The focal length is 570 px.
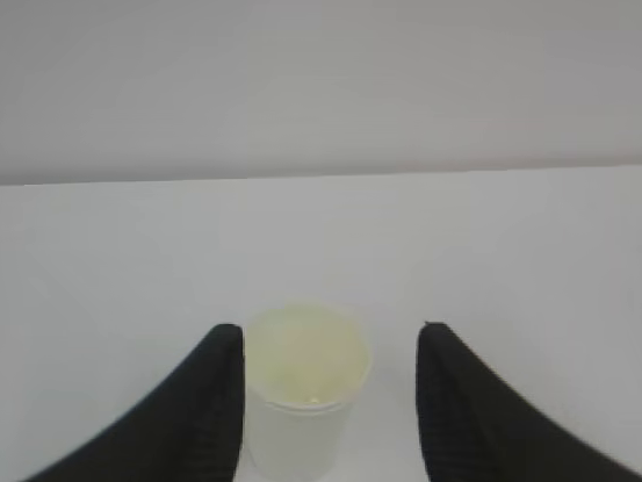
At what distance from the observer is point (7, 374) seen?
36.7 centimetres

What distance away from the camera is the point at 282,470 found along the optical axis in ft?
1.022

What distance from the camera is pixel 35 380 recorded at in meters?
0.365

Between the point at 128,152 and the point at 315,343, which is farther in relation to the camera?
the point at 128,152

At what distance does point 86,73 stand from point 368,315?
1.052 feet

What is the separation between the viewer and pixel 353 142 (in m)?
0.594

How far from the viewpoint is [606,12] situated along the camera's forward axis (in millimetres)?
542

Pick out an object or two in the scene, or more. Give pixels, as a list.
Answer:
- paper cup (304,403)

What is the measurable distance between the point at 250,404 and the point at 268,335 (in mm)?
48

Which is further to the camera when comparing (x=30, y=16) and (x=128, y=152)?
(x=128, y=152)

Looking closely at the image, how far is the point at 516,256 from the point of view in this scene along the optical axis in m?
0.508

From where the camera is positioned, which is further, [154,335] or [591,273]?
[591,273]

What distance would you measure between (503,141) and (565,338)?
0.269 metres

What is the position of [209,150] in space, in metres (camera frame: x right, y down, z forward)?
(-0.112, -0.091, 0.572)

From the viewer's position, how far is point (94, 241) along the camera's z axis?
18.76 inches

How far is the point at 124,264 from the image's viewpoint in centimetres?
45.8

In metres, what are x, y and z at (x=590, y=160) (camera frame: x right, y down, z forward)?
(0.316, -0.094, 0.672)

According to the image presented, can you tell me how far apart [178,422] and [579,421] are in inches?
14.07
